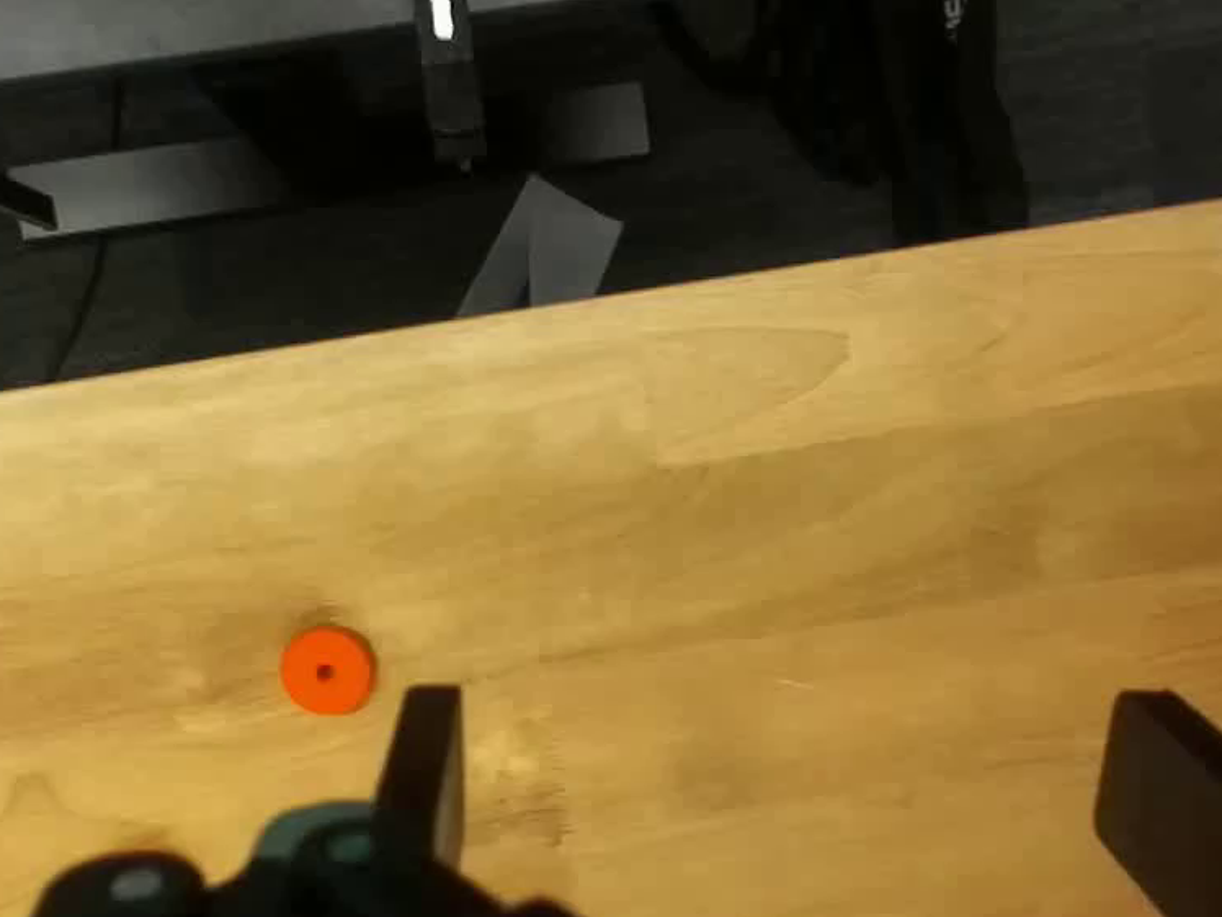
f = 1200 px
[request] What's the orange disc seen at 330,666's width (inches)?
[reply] approximately 1.5 inches
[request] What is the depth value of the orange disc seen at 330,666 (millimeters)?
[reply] approximately 494 millimeters
